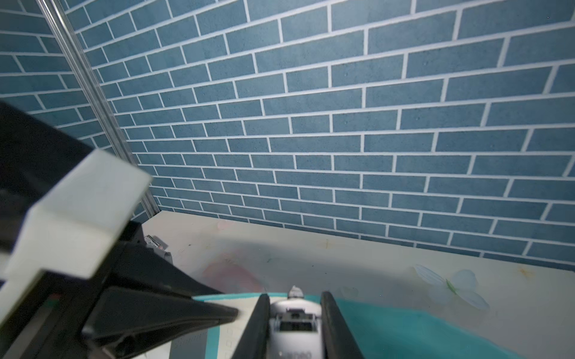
more remote of pixel (396, 225) and pixel (260, 328):
pixel (396, 225)
viewer distance to pixel (368, 12):
320 millimeters
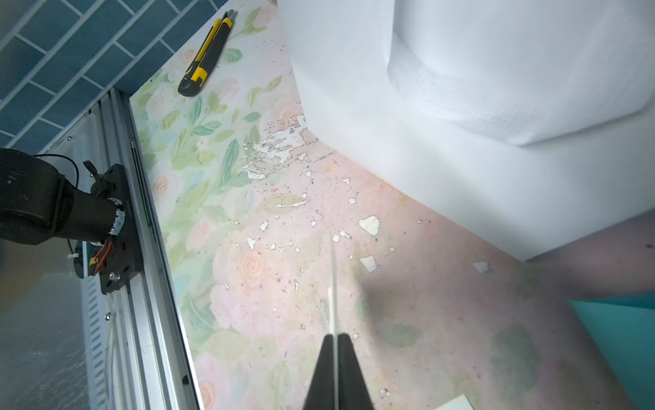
more remote of pixel (357, 205) and pixel (277, 135):
pixel (277, 135)
viewer distance to pixel (214, 155):
340 millimeters
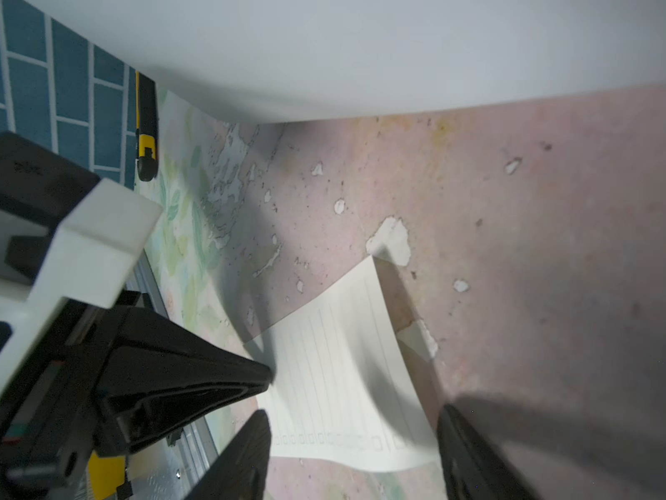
more remote of pixel (587, 263) and pixel (103, 103):
pixel (103, 103)
viewer distance to pixel (263, 151):
176 millimeters
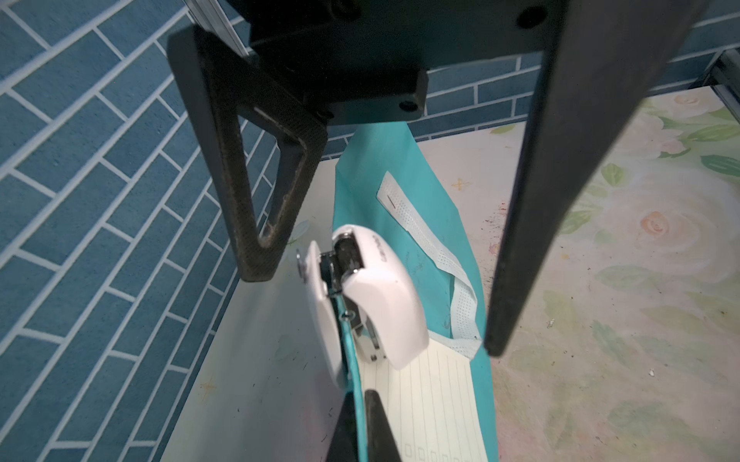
viewer distance to pixel (517, 365):
270 millimeters
